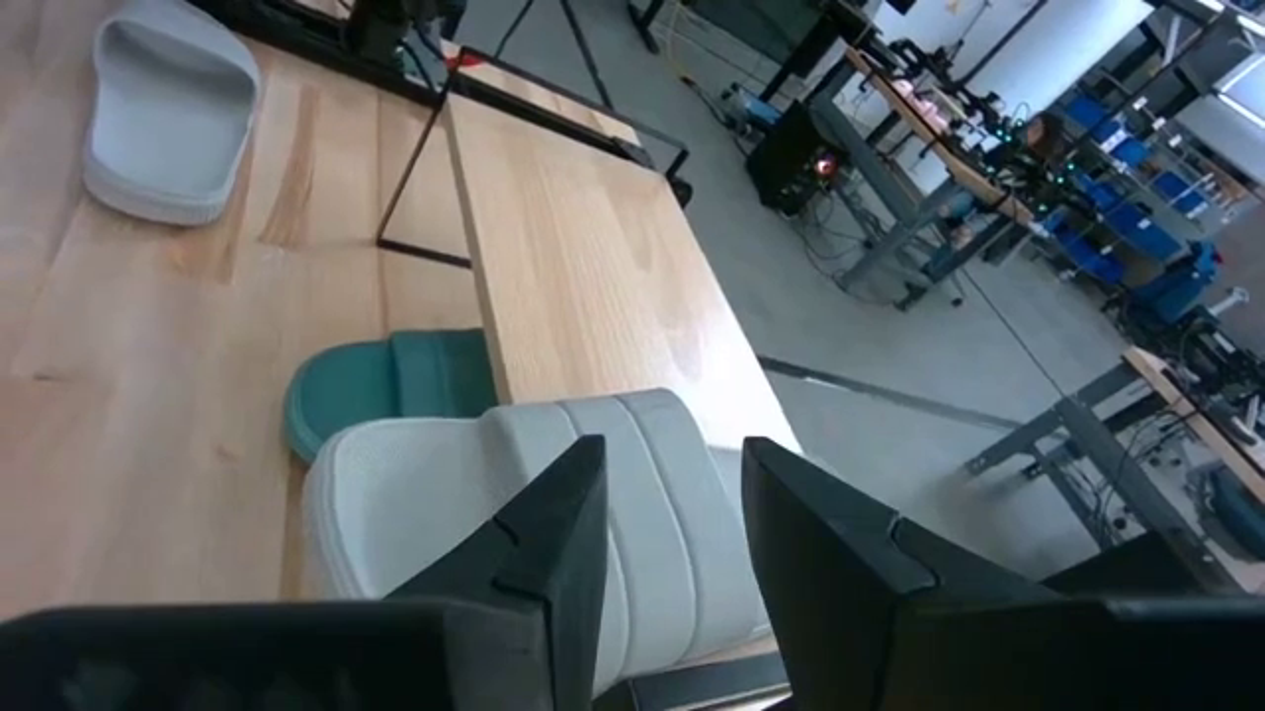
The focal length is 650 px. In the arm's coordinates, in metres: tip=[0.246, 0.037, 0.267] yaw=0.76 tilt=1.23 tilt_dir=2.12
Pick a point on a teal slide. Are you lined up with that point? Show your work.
Teal slide: pixel (416, 374)
Where the gripper would land, going straight down: below the picture
Offset right in the picture ≈ -0.023 m
Offset up in the picture ≈ 0.212 m
Picture right, in the arm's axes = (cos(yaw), sin(yaw)) = (cos(0.76), sin(0.76)) = (0.725, 0.689)
Picture up, in the arm's axes = (-sin(yaw), cos(yaw)) = (-0.689, 0.725)
Move = offset right * picture right + offset up * picture up = -0.023 * (0.725, 0.689) + 0.212 * (-0.689, 0.725) = (-0.163, 0.138) m
New position = tip + move = (0.246, 0.037) + (-0.163, 0.138) = (0.083, 0.175) m
Distance to move = sqrt((-0.163)^2 + 0.138^2) = 0.214 m
Lined up (within 0.02 m)? 0.214 >= 0.02, so no
